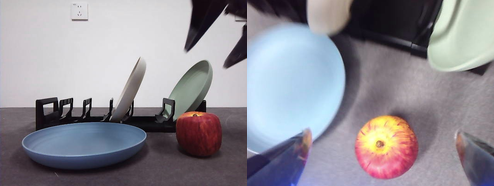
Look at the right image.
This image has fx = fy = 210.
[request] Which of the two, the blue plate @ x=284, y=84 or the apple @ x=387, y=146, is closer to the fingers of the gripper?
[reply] the apple
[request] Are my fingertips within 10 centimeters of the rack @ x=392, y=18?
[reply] no
